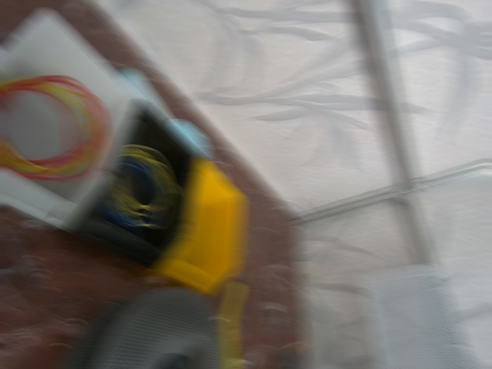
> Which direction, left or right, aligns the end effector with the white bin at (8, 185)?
That's left.
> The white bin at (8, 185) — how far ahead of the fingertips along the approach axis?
Approximately 6.7 inches.
